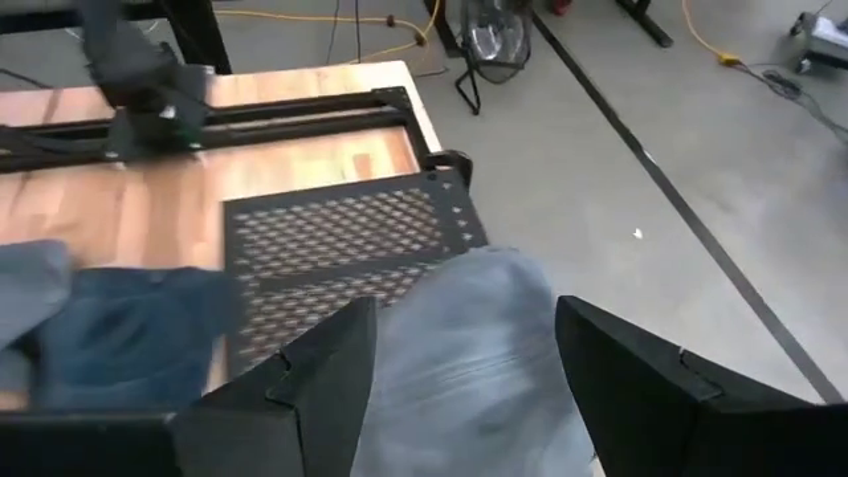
The approach depth from the fingertips to the cap @ (464, 358) is about 0.117 m.
In the camera picture, the vertical way to aim at the cap @ (464, 358) is down.
